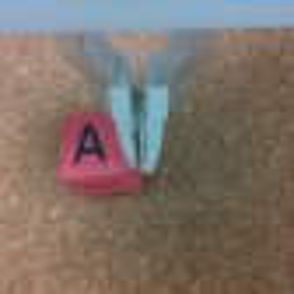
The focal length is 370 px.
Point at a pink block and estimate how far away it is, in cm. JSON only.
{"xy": [92, 162], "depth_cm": 17.2}
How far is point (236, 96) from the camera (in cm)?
22.7
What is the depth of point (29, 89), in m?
0.239
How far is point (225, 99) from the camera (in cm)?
22.7
